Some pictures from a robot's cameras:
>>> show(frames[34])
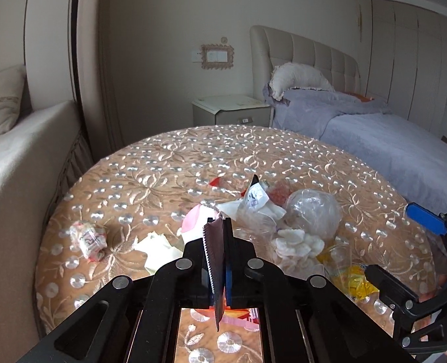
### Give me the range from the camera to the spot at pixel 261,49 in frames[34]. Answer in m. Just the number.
1.304

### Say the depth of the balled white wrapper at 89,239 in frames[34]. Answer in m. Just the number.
0.210

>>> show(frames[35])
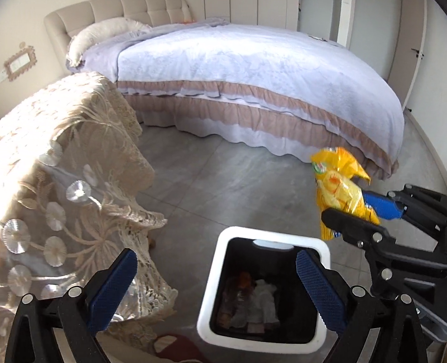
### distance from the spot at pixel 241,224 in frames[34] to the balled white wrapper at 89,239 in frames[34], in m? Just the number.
0.196

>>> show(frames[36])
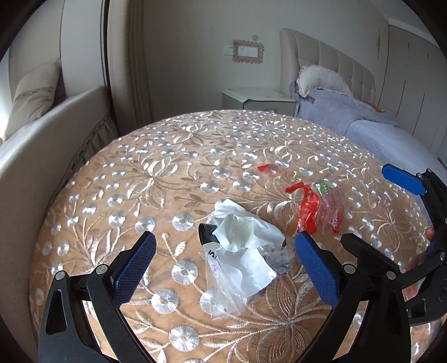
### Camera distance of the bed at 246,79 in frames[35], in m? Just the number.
0.677

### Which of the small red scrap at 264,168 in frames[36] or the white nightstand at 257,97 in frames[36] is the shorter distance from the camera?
small red scrap

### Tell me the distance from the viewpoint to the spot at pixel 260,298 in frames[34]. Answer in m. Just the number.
0.066

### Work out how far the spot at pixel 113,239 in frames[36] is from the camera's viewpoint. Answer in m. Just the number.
0.160

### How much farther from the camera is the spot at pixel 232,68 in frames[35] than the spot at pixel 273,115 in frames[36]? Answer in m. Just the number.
0.201

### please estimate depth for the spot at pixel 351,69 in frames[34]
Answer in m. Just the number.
1.960

